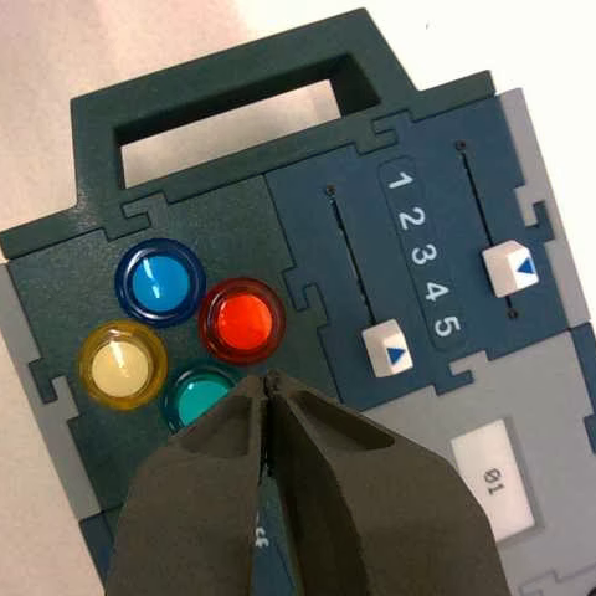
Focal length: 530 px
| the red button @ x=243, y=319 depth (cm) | 19.4 |
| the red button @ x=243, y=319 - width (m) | 0.032 |
